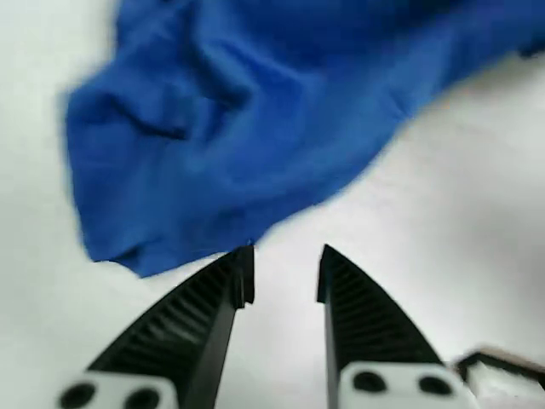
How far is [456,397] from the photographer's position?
7.2 centimetres

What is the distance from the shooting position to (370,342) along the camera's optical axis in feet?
0.288

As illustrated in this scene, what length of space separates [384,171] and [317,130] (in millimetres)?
44

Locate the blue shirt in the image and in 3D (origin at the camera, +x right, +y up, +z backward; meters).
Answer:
(255, 112), at (-0.008, 0.046, -0.191)

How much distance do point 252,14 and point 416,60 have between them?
0.254 ft

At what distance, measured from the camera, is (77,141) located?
0.201 meters

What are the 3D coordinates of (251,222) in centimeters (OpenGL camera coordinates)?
(-1.1, -1.0, -21.6)

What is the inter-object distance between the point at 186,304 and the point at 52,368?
0.223 metres

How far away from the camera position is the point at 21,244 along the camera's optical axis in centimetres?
22.7

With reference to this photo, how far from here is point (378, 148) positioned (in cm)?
19.4

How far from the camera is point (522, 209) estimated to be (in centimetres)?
21.3

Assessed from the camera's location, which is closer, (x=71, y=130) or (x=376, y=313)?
(x=376, y=313)

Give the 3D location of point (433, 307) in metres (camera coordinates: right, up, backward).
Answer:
(0.100, -0.063, -0.240)

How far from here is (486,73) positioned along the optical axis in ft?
0.610

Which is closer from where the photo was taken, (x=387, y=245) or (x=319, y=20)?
(x=319, y=20)

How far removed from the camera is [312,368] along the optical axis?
0.261 m

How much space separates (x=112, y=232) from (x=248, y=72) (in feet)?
0.383

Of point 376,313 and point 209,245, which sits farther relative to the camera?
point 209,245
